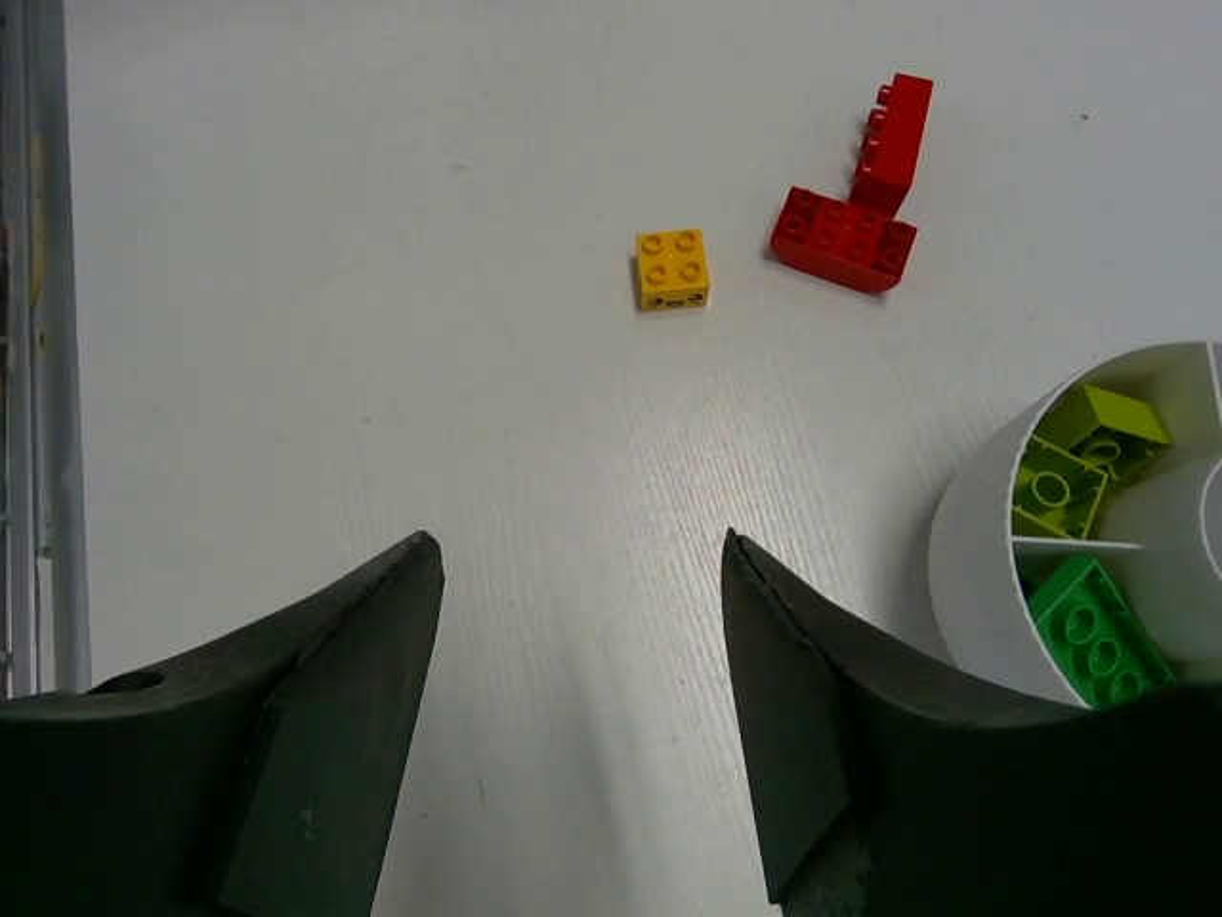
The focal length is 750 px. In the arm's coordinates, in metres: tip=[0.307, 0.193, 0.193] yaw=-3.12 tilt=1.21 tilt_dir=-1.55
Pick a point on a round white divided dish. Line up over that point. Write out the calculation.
Round white divided dish: at (1156, 539)
Where the gripper would land: (594, 642)
Error right in the image ≈ 0.173 m
Error up in the image ≈ 0.021 m
Image right, in the arm's axes = (cos(yaw), sin(yaw)) = (cos(-3.12), sin(-3.12)) = (-1.000, -0.022)
Image up, in the arm's axes = (-sin(yaw), cos(yaw)) = (0.022, -1.000)
Move = error right × image right + error up × image up = 0.173 × (-1.000, -0.022) + 0.021 × (0.022, -1.000) = (-0.173, -0.025) m
Target = tip + move = (0.307, 0.193) + (-0.173, -0.025) = (0.134, 0.168) m
Length of the move = √((-0.173)² + (-0.025)²) = 0.175 m
Lined up before moving (within 0.02 m)? 0.175 ≥ 0.02, so no
